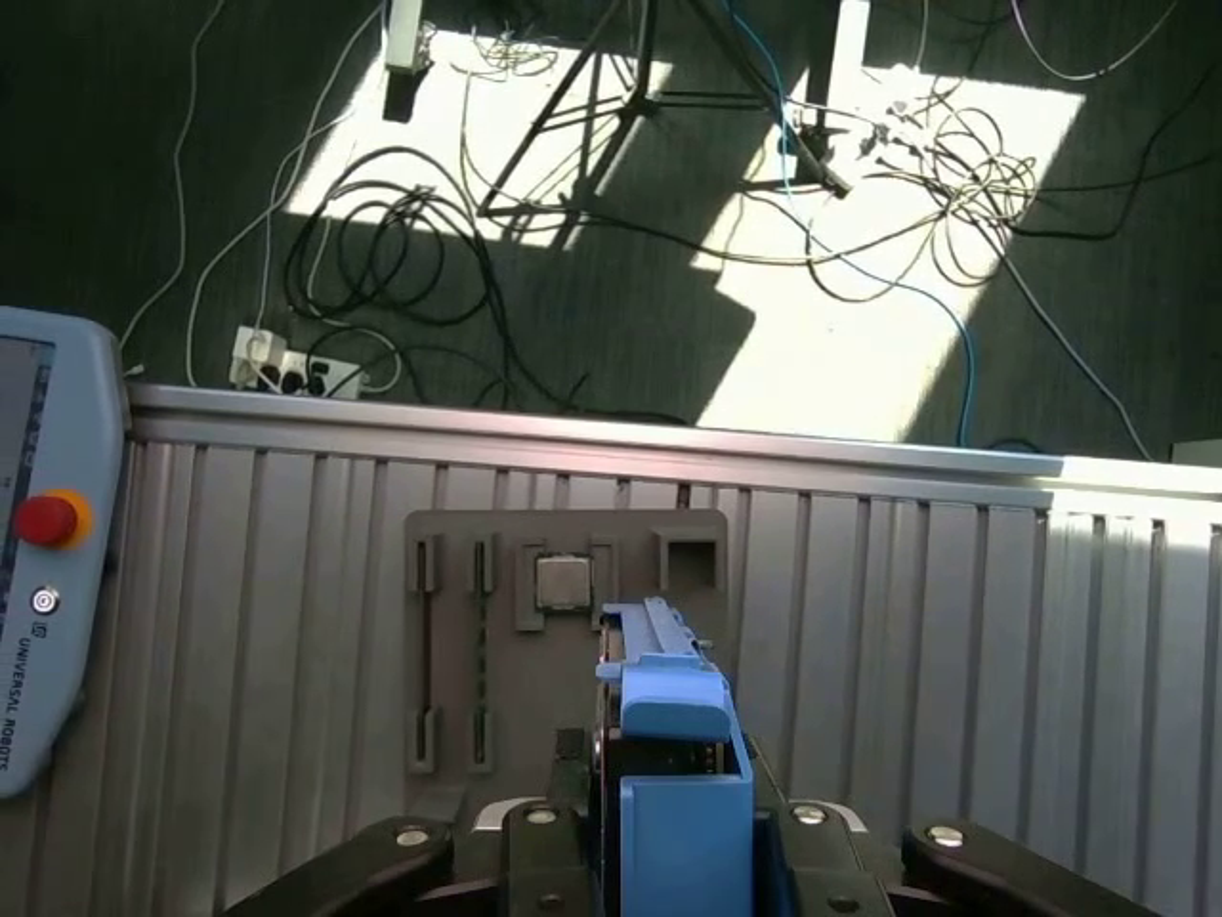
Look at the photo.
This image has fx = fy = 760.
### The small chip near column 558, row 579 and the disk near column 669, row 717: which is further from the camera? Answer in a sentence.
Depth comparison of the small chip near column 558, row 579 and the disk near column 669, row 717: the farther is the small chip.

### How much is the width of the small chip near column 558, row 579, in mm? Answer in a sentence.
The small chip near column 558, row 579 is roughly 35 mm across.

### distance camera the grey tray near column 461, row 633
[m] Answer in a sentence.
In this image, the depth of the grey tray near column 461, row 633 is roughly 0.480 m.

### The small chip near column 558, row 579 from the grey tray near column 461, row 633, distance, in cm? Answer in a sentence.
Measured in 3D, the distance from the small chip near column 558, row 579 to the grey tray near column 461, row 633 is 7.2 cm.

